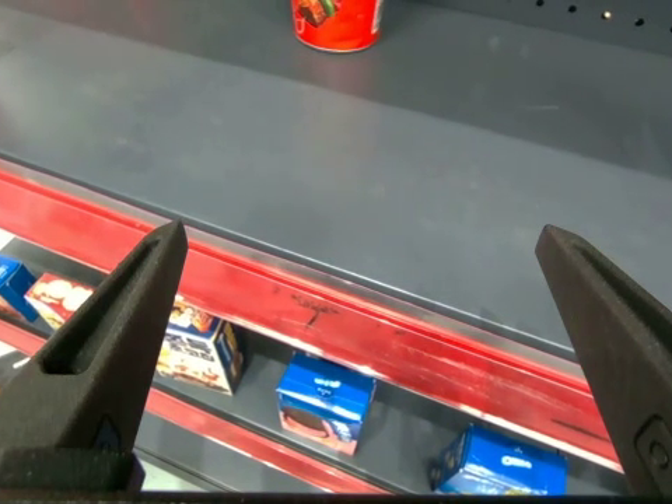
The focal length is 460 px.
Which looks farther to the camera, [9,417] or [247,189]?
[247,189]

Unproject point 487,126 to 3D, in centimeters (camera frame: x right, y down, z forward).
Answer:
(10.2, -8.4, 30.9)

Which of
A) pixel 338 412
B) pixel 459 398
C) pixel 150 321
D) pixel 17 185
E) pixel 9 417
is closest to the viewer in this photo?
pixel 9 417

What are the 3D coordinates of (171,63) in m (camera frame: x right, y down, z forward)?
(-0.116, -0.133, 0.322)

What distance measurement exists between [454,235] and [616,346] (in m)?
0.172

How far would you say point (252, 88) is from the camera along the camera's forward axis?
0.312 m

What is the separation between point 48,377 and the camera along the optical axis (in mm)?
74

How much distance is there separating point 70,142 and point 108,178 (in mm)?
41

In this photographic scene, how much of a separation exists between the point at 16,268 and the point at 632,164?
2.155 feet

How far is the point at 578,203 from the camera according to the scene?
279 mm

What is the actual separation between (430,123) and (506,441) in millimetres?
282

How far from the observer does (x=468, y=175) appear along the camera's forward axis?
28.5 cm

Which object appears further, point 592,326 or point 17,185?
point 17,185

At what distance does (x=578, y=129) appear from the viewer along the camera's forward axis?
31.3 cm

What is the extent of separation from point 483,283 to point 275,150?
0.477 feet

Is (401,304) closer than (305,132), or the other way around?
(401,304)

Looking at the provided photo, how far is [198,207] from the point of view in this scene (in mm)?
258

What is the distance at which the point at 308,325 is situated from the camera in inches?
9.36

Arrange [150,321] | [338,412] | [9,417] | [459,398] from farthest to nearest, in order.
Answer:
[338,412]
[459,398]
[150,321]
[9,417]

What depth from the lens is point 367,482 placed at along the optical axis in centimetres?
48.2

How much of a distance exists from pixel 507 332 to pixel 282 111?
19.4 centimetres

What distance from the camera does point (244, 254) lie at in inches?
9.60

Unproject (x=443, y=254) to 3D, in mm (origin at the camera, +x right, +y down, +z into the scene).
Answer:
(58, 1, 253)
